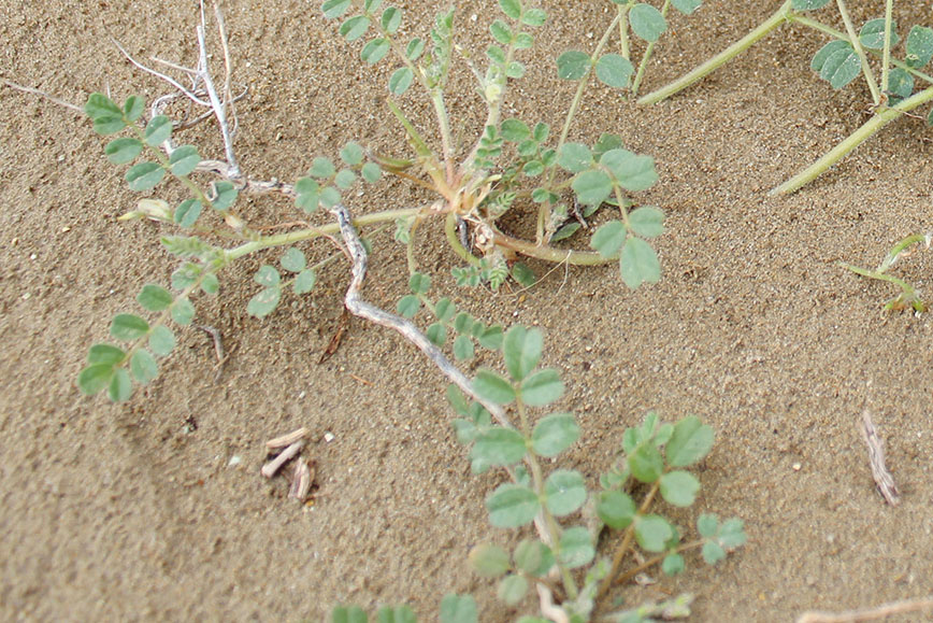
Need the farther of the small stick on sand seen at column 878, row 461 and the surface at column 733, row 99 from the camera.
Probably the surface at column 733, row 99.
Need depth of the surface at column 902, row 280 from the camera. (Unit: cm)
About 29.4 centimeters.
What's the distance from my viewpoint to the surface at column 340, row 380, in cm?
I'd say 27.9 centimeters.
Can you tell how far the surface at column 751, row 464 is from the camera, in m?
Somewhere near 0.271 meters.
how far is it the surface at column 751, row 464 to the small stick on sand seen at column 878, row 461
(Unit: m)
My estimate is 0.024 meters.
